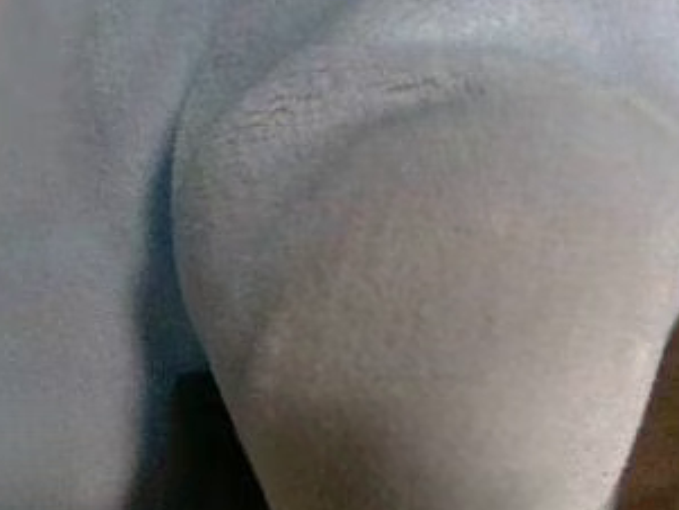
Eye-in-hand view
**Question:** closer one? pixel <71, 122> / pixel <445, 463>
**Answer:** pixel <445, 463>

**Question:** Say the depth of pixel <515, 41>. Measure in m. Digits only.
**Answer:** 0.075

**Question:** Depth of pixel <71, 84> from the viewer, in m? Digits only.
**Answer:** 0.116

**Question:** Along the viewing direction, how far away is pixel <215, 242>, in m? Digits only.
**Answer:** 0.069

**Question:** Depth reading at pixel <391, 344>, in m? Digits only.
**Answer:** 0.058

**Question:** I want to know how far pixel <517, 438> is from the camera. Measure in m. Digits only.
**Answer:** 0.056

